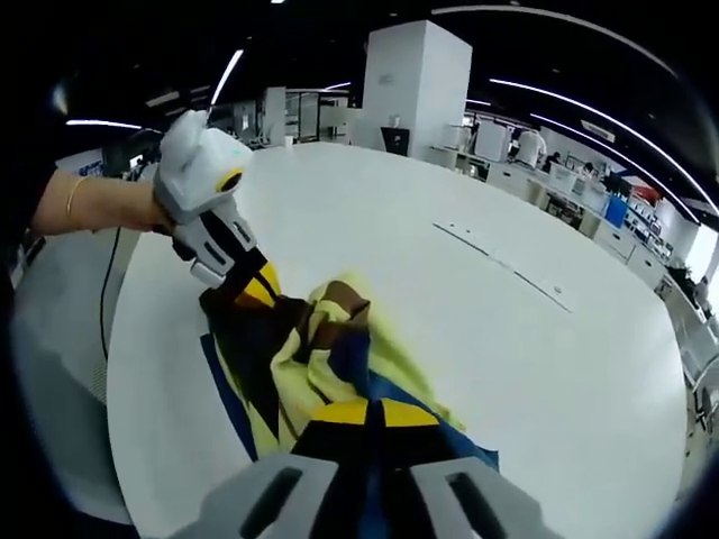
further back: the garment at (326, 348) or the table at (506, 337): The table
the spot at (513, 144) vs the spot at (430, 375) nearer: The spot at (430, 375)
the spot at (217, 135) depth estimate: 12.6 cm
